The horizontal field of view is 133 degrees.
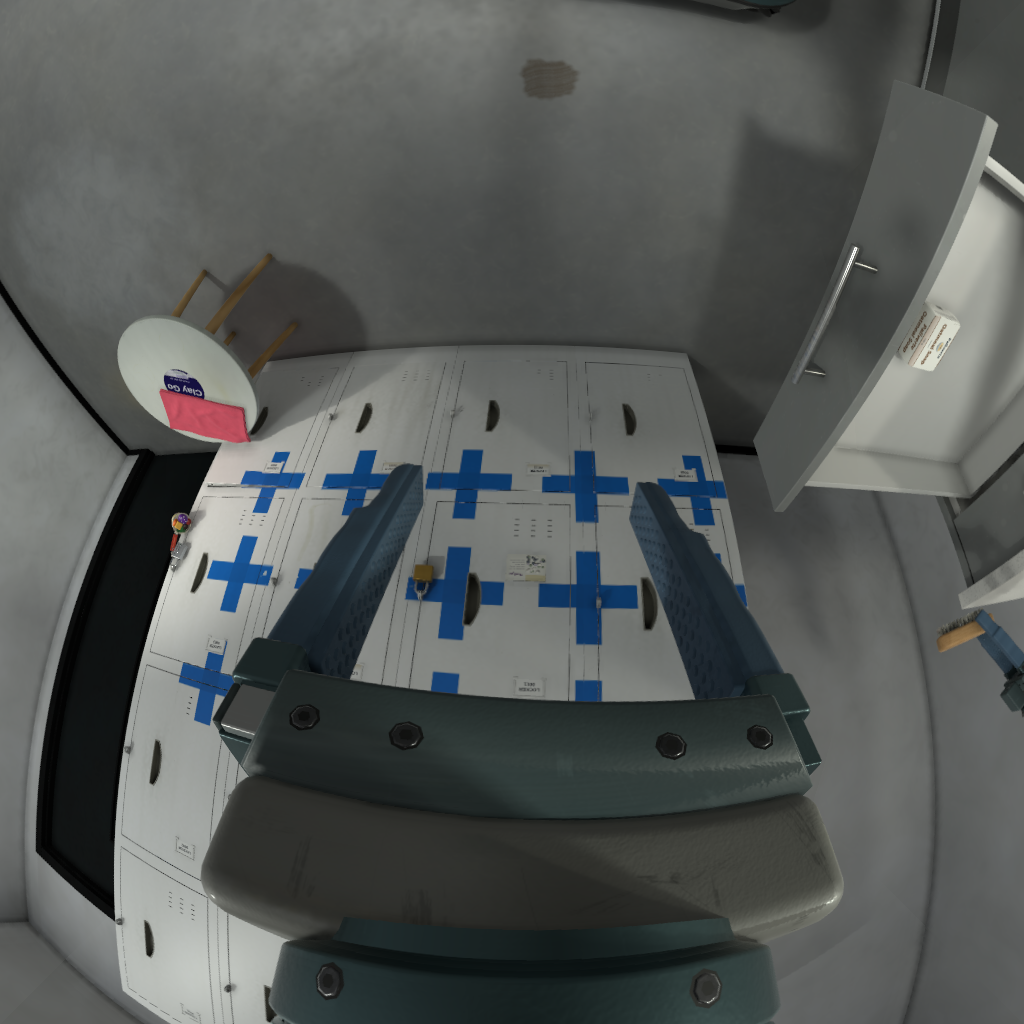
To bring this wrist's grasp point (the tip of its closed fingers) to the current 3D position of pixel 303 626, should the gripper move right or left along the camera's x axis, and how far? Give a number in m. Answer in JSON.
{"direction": "left", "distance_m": 0.050}

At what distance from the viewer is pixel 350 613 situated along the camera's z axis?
3.66 inches

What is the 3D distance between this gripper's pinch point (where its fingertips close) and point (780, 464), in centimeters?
56.8

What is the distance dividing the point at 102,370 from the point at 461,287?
1.64 m

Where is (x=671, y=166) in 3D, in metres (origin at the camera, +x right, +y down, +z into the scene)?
(0.358, -0.774, 0.732)

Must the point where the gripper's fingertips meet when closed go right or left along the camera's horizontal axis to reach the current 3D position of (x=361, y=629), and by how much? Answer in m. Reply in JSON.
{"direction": "left", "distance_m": 0.043}

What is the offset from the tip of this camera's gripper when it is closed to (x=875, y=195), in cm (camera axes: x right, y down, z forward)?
(38.0, -32.9, 9.8)

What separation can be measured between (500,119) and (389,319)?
65.3 centimetres

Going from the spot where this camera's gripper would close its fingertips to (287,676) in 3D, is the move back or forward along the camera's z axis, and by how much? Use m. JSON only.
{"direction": "back", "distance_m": 0.109}

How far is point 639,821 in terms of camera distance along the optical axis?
0.143 feet

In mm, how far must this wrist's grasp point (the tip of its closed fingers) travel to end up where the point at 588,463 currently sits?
847

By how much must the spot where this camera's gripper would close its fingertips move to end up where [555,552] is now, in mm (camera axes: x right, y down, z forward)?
(81, 89, 711)

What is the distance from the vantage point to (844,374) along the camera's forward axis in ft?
1.31

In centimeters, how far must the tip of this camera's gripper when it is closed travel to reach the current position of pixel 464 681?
66.8

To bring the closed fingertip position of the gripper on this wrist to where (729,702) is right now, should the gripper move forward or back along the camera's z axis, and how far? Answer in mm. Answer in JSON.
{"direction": "back", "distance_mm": 108}

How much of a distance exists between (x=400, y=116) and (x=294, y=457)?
87.5cm

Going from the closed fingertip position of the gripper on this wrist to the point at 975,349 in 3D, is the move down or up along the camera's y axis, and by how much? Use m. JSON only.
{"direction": "up", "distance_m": 0.237}

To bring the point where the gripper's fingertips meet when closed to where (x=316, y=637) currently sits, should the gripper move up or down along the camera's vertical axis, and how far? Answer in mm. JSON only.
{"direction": "down", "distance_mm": 33}

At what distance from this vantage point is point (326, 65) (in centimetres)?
53.0

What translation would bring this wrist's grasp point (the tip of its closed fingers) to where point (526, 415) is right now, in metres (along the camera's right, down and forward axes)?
(0.029, -0.232, 0.910)
